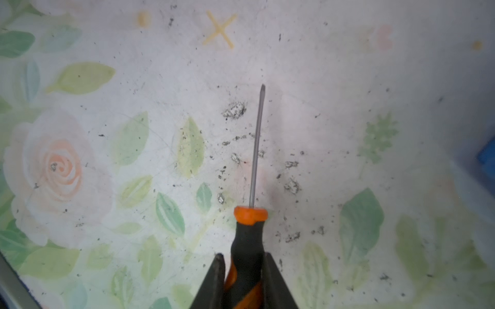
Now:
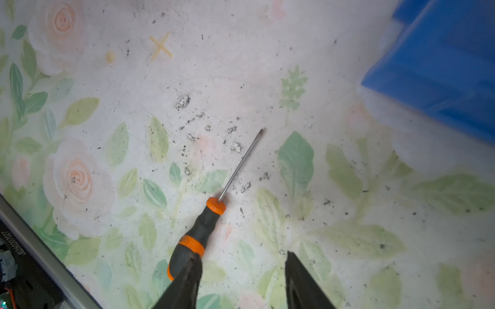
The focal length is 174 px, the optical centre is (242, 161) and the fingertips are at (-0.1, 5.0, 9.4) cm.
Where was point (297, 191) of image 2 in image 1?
[354, 256]
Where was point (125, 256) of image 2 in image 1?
[111, 281]
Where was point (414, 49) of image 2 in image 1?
out of view
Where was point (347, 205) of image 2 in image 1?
[406, 285]
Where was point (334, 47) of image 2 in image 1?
[438, 106]
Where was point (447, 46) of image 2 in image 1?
out of view
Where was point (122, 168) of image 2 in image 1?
[131, 170]
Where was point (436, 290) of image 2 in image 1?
out of view
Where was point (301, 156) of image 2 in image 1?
[368, 218]
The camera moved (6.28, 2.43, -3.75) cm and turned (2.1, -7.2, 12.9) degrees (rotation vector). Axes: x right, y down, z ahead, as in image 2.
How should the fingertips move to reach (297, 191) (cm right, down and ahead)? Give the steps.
In image 1: (354, 256)
Lens distortion: small
Corrected for the turn = (354, 256) rotated by (-2.1, 7.2, -12.9) degrees = (413, 241)
Disparity in x = 413 - 297 = 116 px
Pixels from centre = 413 - 242 = 171 px
Depth = (focal length * move right - pixels from centre * move ahead) / disparity = (174 * 6.28 - 171 * (-3.75)) / 116 = (1092.72 - (-641.25)) / 116 = 1733.97 / 116 = 14.9 cm
Right of the camera ~ 4.7 cm
Down from the camera ~ 2.4 cm
Offset = (right, down, depth) - fingertips = (4.7, 2.4, 14.9) - (-0.1, 5.0, 9.4) = (4.8, -2.6, 5.5) cm
Between the fingers? no
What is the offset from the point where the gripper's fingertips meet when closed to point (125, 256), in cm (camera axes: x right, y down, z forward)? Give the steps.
In image 1: (111, 281)
Lens distortion: small
Corrected for the turn = (111, 281) rotated by (-2.1, 7.2, -12.9) degrees = (168, 304)
Disparity in y = 304 - 256 = 48 px
Pixels from centre = 304 - 161 = 143 px
Depth = (focal length * move down - pixels from centre * move ahead) / disparity = (174 * 2.43 - 143 * (-3.75)) / 48 = (422.82 - (-536.25)) / 48 = 959.07 / 48 = 20.0 cm
Right of the camera ~ -13.6 cm
Down from the camera ~ 10.2 cm
Offset = (right, down, depth) - fingertips = (-13.6, 10.2, 20.0) - (-0.1, 5.0, 9.4) = (-13.5, 5.2, 10.6) cm
Between the fingers? no
